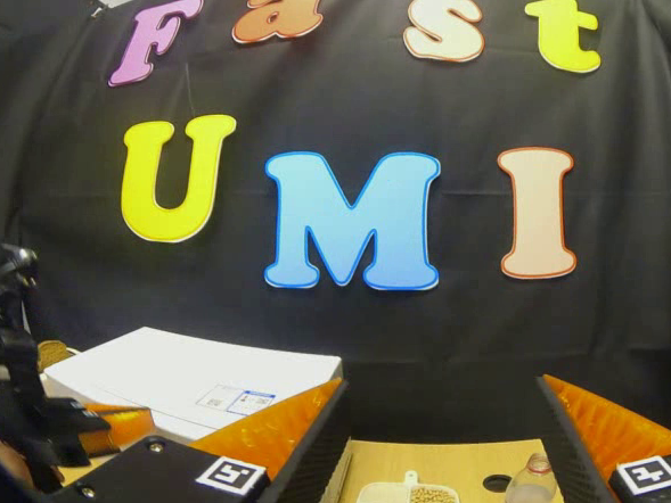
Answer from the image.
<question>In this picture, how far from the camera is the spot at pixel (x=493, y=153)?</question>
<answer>Estimated at 64.0 centimetres.</answer>
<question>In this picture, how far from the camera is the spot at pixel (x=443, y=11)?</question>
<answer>Estimated at 64.2 centimetres.</answer>
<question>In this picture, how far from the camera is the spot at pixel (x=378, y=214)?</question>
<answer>Estimated at 68.0 centimetres.</answer>
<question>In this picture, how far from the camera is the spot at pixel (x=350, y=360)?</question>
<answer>Estimated at 70.4 centimetres.</answer>
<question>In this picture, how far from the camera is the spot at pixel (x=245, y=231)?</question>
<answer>Estimated at 72.2 centimetres.</answer>
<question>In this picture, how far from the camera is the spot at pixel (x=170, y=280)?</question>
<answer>Estimated at 75.5 centimetres.</answer>
